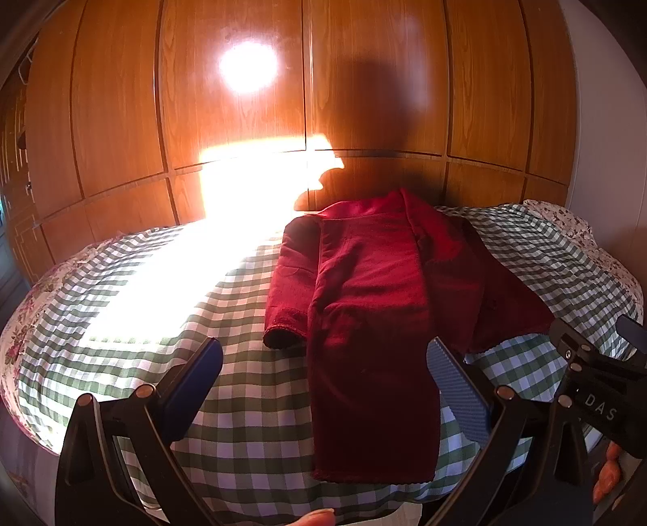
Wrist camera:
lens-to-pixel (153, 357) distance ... 21.5 cm
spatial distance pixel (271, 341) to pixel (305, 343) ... 3.3 cm
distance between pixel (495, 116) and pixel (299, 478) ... 82.5 cm
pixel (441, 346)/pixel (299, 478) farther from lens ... Pixel (299, 478)
